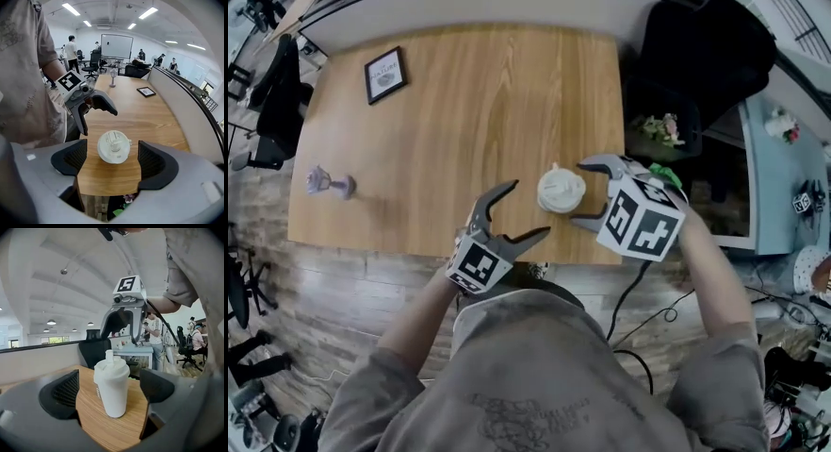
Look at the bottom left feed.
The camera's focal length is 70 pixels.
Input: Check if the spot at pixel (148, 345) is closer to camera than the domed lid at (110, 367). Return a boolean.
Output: false
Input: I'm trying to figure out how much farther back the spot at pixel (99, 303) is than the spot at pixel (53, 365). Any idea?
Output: By about 4.200 meters.
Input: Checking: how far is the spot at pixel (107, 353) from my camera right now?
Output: The camera is 0.156 meters from the spot at pixel (107, 353).
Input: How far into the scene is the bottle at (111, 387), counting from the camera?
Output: Close to 0.125 meters.
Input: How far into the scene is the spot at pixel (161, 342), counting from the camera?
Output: Roughly 1.086 meters from the viewpoint.
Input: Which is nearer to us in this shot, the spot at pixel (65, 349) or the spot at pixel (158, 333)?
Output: the spot at pixel (65, 349)
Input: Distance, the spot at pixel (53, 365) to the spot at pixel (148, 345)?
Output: The distance is about 1.594 meters.
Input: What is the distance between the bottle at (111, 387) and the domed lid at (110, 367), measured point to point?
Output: Straight line: 0.045 meters.
